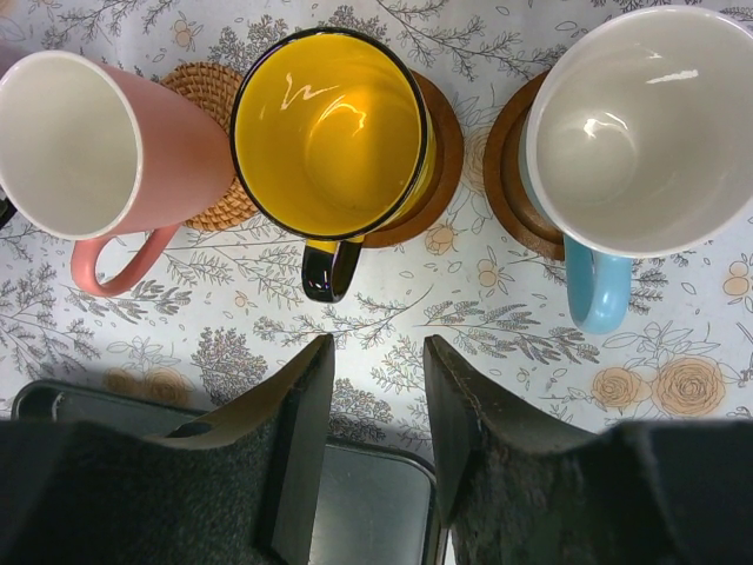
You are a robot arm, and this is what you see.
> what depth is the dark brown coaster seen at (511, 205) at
26.5 cm
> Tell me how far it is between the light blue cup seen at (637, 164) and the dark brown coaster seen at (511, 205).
6.7 cm
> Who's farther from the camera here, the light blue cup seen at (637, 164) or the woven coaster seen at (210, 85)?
the woven coaster
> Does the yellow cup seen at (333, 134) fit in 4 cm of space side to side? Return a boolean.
false
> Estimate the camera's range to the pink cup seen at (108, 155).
25.5 cm
